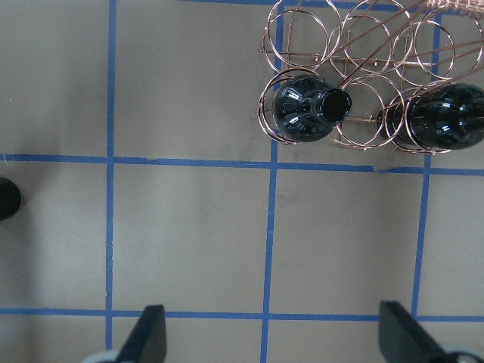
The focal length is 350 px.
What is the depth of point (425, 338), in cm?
11.4
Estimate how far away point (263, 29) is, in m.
0.509
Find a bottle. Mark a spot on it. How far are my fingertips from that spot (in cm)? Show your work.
Where the fingertips would meet: at (270, 310), depth ≈ 16.0 cm
Bottle: at (306, 121), depth ≈ 34.4 cm
Ahead = object depth - fingertip depth = 34.4 - 16.0 = 18.4 cm
Right of the fingertips ≈ 4.8 cm
Down from the fingertips ≈ -11.7 cm
Distance = √(ahead² + right² + down²) = √(18.4² + 4.8² + (-11.7)²) = 22.3 cm
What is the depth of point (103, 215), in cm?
52.8
